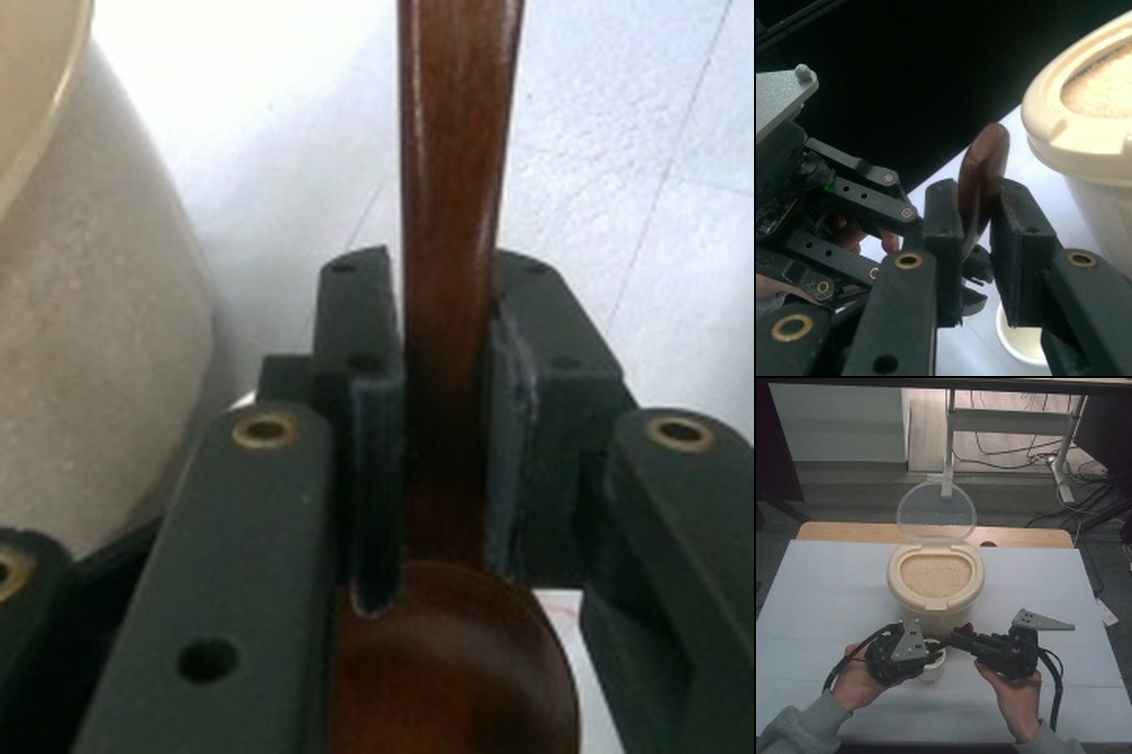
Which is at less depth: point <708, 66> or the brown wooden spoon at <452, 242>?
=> brown wooden spoon at <452, 242>
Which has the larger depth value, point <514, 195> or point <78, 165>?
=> point <514, 195>
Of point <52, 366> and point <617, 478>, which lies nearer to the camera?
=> point <617, 478>
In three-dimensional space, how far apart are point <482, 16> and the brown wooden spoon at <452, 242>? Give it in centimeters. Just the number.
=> 2.5
